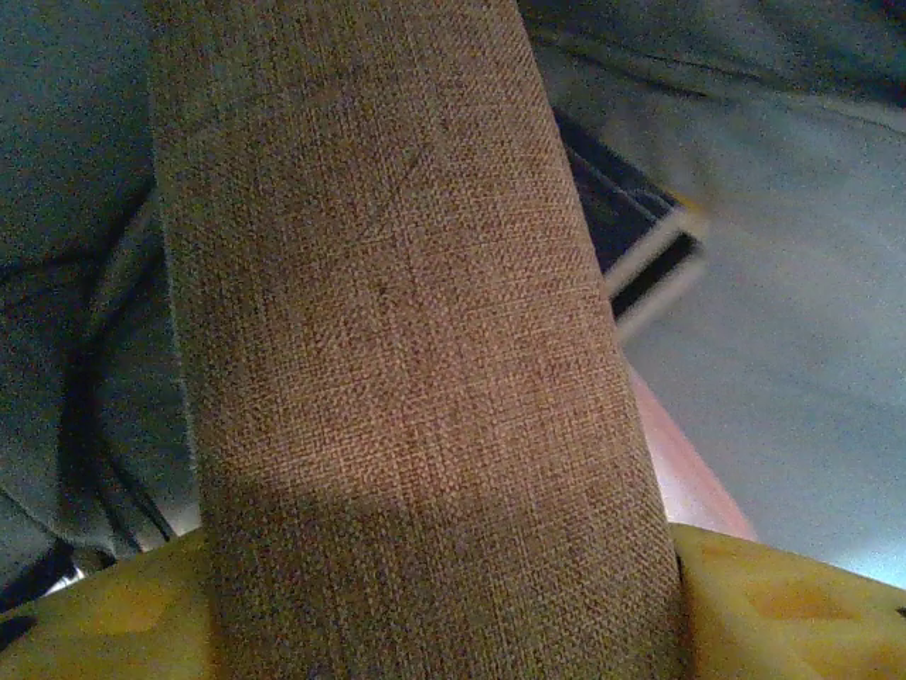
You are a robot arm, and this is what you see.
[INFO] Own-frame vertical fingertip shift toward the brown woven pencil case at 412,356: up
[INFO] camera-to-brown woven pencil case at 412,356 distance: 6.9 centimetres
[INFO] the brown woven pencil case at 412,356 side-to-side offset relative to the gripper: 0.7 centimetres left
